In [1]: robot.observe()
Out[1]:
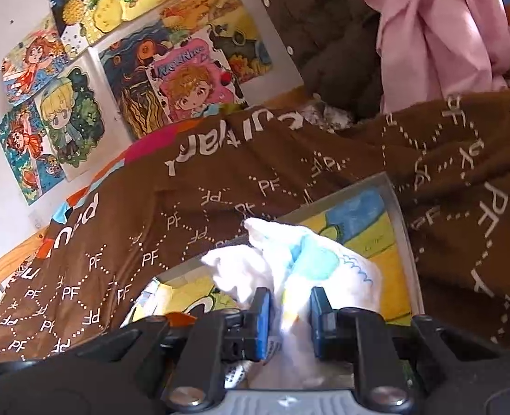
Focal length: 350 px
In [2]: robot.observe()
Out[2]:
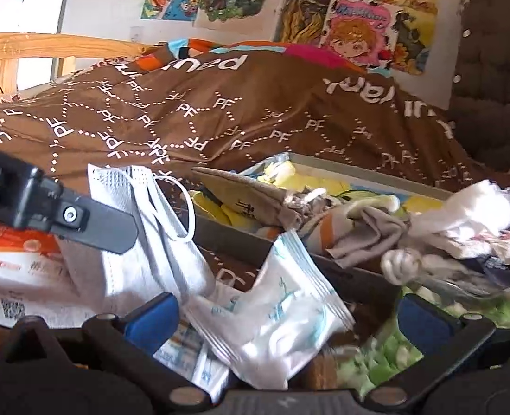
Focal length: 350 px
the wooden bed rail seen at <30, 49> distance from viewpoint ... 55.5 cm
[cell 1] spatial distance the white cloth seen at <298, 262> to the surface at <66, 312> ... 51.7 cm
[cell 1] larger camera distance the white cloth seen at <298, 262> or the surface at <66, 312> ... the surface at <66, 312>
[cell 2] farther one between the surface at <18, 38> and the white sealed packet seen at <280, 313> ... the surface at <18, 38>
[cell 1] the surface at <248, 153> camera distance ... 56.4 cm
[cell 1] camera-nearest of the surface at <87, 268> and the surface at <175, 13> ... the surface at <87, 268>
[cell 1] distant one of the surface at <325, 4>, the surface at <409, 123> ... the surface at <325, 4>
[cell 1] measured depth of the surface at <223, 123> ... 62.5 cm
